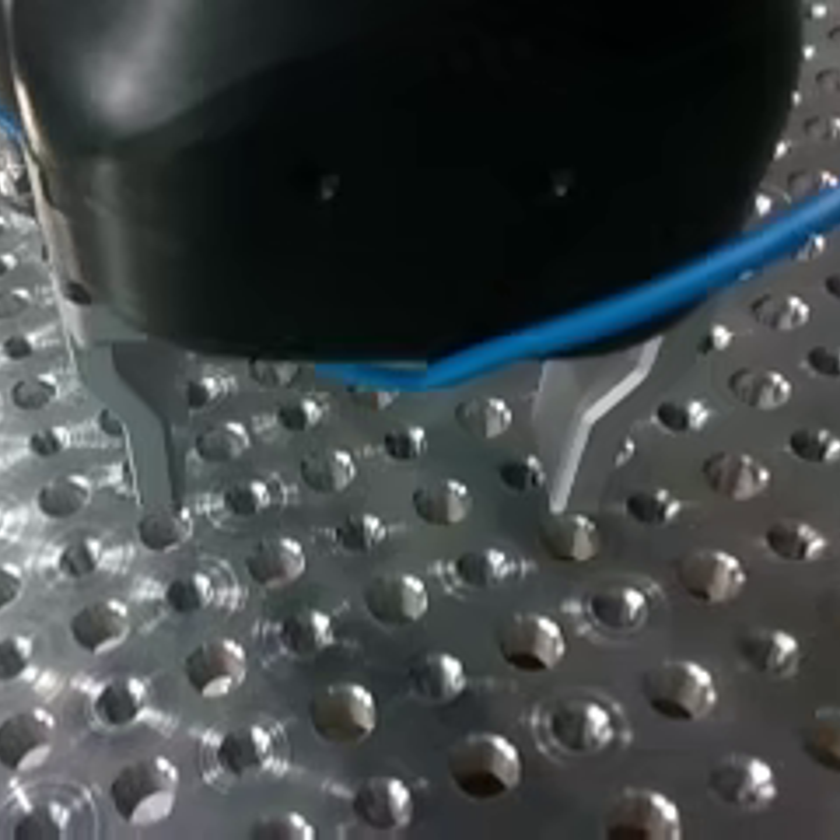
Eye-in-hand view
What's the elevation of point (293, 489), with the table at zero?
0.0 inches

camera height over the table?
5.3 inches

